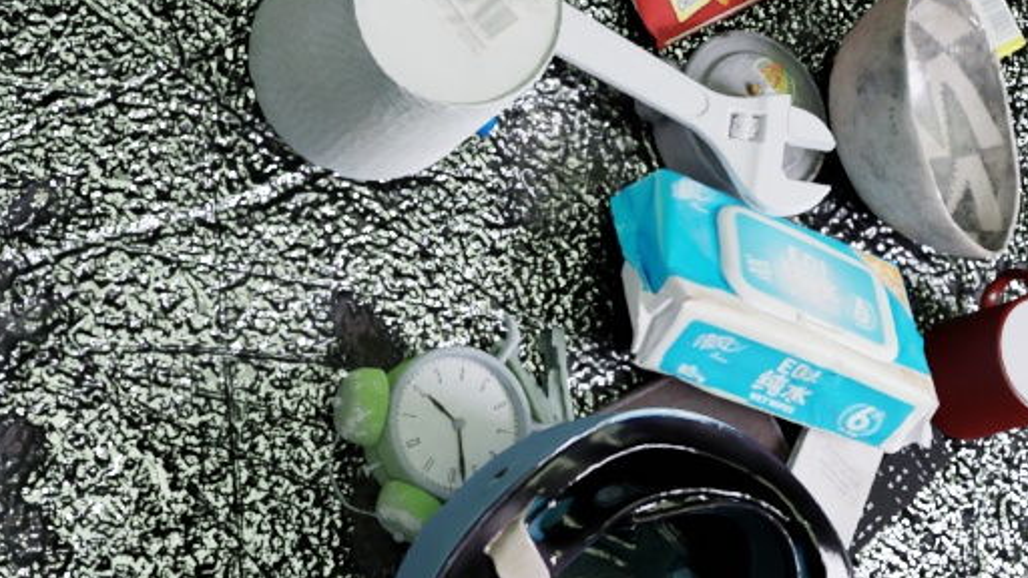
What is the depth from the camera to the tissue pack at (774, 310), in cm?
103.4
